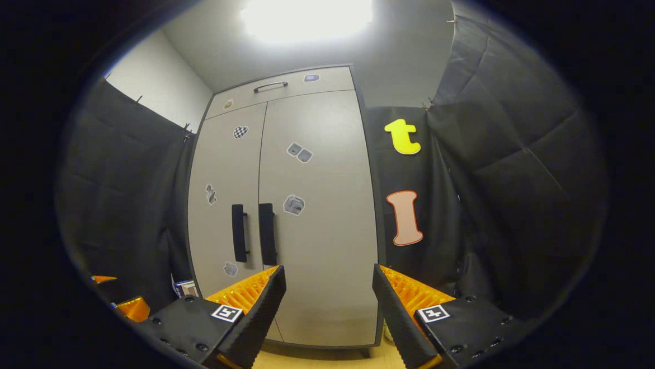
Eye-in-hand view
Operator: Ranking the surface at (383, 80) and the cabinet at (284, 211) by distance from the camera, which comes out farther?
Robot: surface at (383, 80)
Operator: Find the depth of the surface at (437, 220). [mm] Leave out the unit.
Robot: 830
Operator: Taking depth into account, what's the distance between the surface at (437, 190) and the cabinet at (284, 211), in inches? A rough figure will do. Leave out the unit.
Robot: 34
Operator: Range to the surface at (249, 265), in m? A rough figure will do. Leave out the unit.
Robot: 0.35
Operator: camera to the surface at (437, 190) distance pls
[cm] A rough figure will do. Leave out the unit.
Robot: 86
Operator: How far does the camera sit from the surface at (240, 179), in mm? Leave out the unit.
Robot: 399
